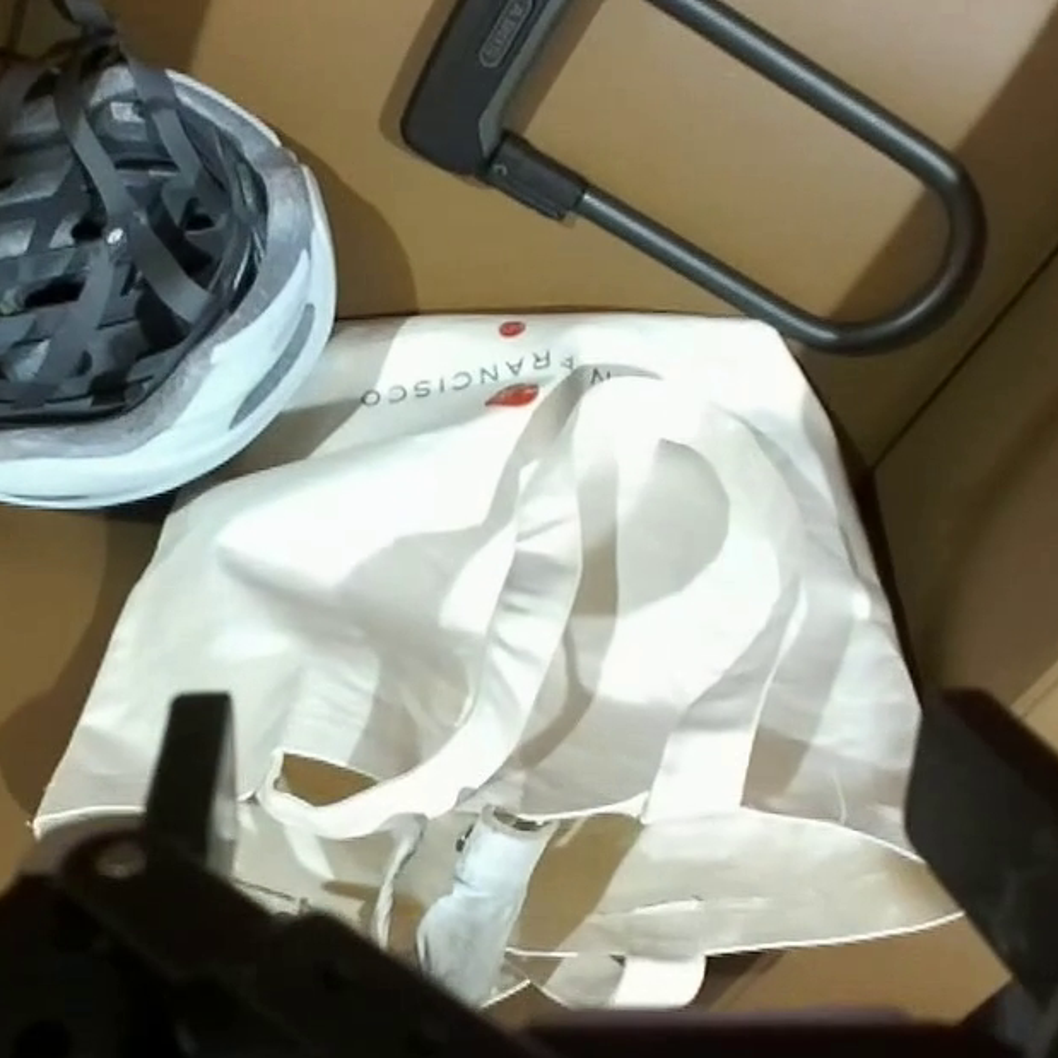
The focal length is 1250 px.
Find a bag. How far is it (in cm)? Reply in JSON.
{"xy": [510, 583], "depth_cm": 54.4}
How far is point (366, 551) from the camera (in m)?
0.586
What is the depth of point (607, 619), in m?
0.568
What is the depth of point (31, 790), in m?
0.584
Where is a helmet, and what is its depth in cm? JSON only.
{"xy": [91, 279], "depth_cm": 63.1}
